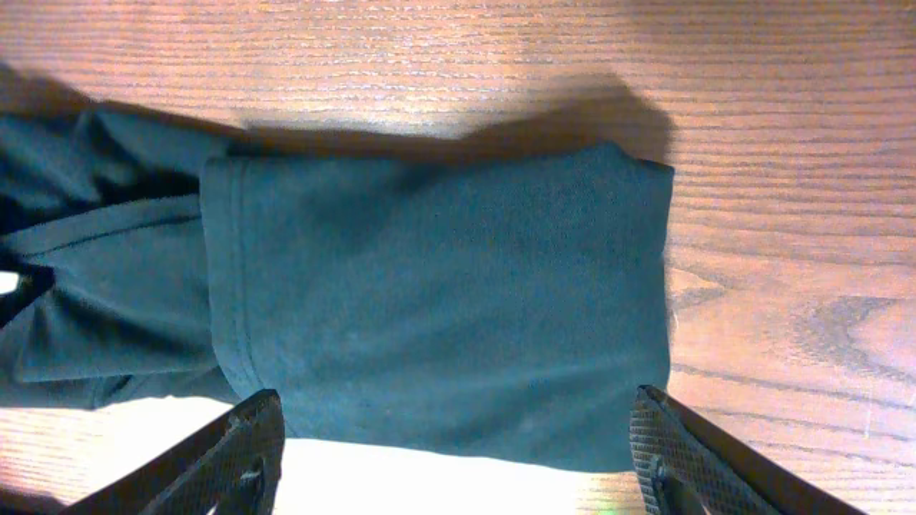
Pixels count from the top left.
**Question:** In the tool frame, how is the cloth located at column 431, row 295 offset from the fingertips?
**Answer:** Left by 10 millimeters, then down by 30 millimeters, then forward by 107 millimeters.

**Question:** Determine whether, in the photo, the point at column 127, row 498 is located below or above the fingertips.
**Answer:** Below.

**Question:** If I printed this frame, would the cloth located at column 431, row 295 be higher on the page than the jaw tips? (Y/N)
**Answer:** Y.

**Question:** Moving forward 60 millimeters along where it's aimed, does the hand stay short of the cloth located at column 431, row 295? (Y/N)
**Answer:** Y.

